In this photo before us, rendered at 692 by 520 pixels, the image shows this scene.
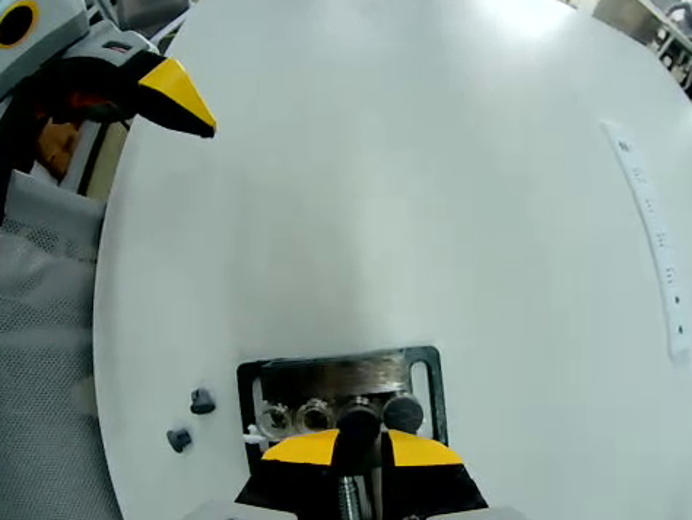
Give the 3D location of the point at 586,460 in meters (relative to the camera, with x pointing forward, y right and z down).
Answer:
(0.159, 0.203, 0.164)

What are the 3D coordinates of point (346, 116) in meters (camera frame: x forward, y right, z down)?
(0.260, 0.000, -0.131)

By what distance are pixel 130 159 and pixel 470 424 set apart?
0.396 metres

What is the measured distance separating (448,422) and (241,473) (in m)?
0.152

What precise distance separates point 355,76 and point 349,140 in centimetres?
9.1

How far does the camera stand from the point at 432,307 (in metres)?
0.206

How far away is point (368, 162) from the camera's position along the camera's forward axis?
0.796 ft

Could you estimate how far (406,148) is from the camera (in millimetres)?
246

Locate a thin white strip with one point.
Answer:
(653, 237)

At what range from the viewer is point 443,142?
248mm

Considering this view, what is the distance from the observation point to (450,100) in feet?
0.871

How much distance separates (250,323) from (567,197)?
0.959 feet

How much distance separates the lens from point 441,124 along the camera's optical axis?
0.836ft

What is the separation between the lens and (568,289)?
0.673 ft

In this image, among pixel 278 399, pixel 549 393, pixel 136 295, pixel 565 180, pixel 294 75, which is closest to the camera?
pixel 278 399

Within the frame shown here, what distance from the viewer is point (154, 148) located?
263 millimetres

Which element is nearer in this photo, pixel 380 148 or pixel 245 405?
pixel 245 405

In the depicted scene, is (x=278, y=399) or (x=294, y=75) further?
(x=294, y=75)
